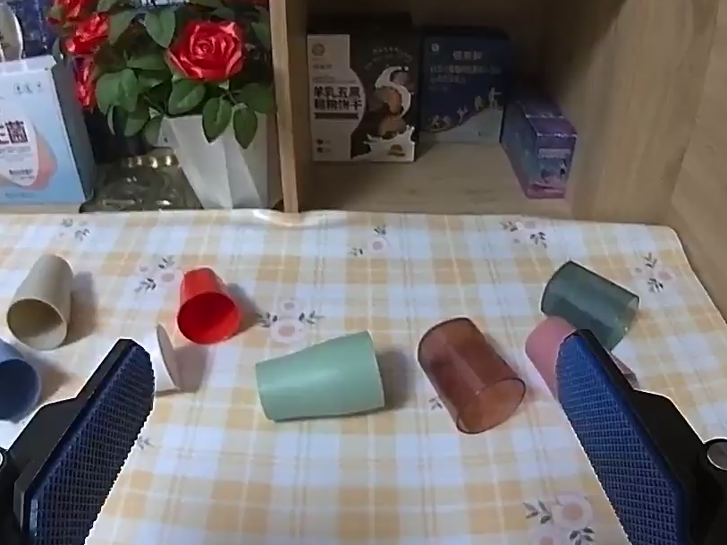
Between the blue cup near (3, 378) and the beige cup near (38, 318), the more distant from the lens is the beige cup.
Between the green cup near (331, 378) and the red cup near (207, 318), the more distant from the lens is the red cup.
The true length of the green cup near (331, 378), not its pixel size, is 10 cm.
